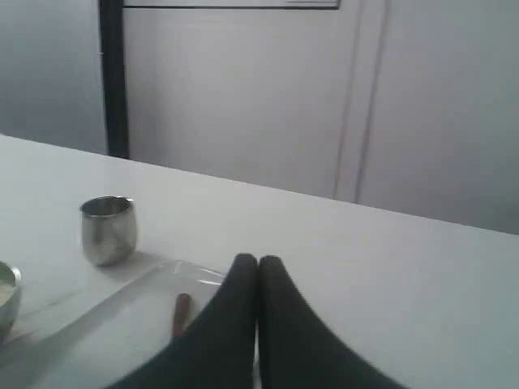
Q: I'm wondering whether the cup at (109, 223) is less wide than 10 cm.
A: yes
Q: How far away from the viewer does the cup at (109, 223) sit in cm? Number only.
A: 50.9
